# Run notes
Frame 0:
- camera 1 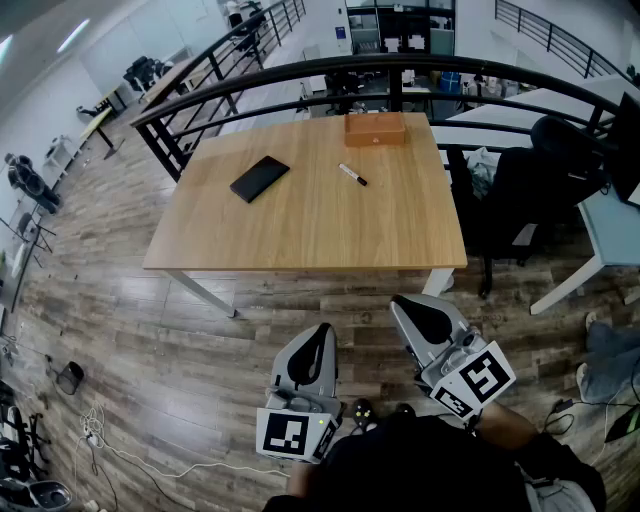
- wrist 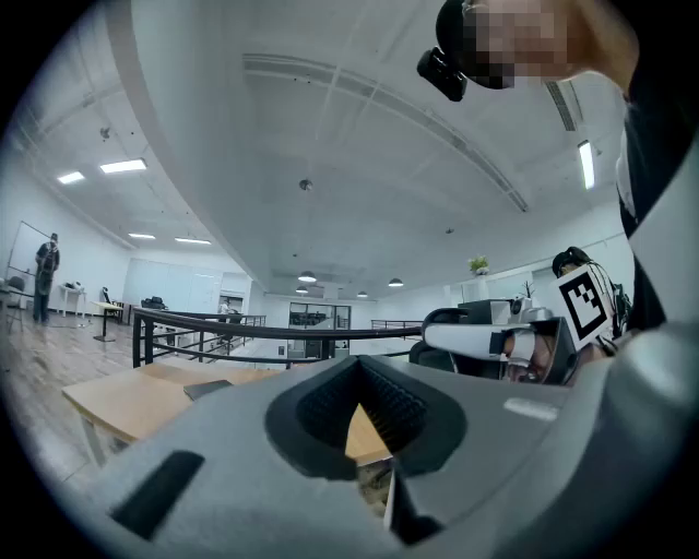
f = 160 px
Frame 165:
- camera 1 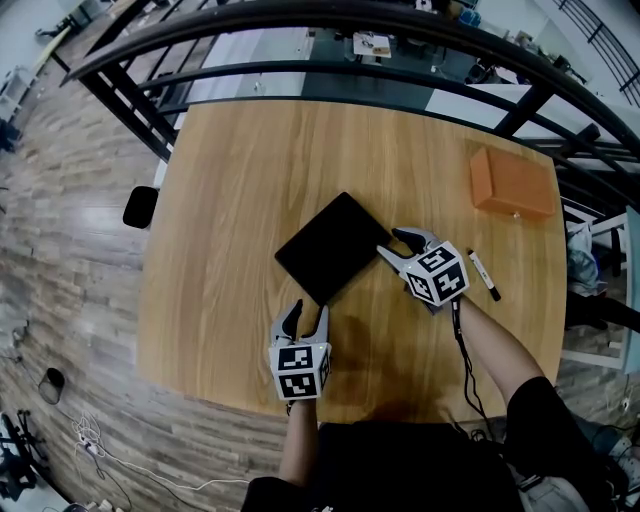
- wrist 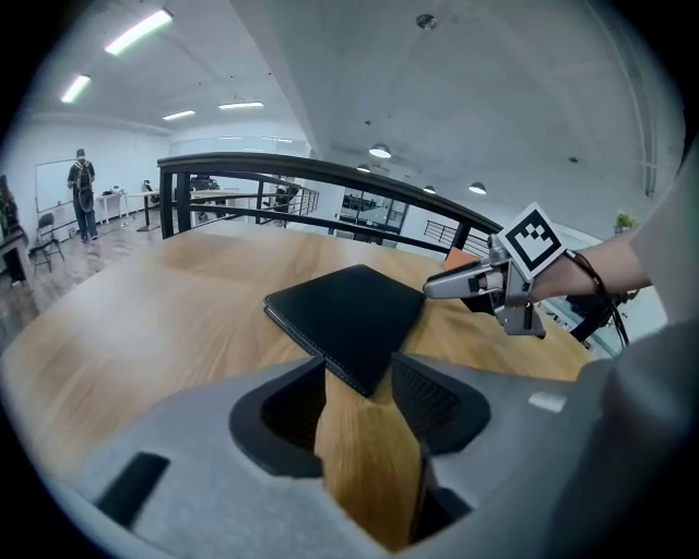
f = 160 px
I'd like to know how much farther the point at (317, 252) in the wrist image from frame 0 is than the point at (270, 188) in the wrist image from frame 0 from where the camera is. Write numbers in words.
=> Eight feet.
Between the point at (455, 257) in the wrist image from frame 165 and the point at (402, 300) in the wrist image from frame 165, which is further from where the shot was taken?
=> The point at (455, 257) in the wrist image from frame 165.
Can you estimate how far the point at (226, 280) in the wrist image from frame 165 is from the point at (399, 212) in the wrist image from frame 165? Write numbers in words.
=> Twenty-two feet.
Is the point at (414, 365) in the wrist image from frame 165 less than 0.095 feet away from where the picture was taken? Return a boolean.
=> False
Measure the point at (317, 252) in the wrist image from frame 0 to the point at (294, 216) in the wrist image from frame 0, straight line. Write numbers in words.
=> Five feet.
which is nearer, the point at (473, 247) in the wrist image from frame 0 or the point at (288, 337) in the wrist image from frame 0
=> The point at (288, 337) in the wrist image from frame 0.
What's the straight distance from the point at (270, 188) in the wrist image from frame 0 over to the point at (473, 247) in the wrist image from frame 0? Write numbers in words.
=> Eighteen feet.
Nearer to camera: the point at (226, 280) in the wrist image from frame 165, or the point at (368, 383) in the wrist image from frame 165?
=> The point at (368, 383) in the wrist image from frame 165.
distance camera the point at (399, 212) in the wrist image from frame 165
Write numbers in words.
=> Twenty feet.
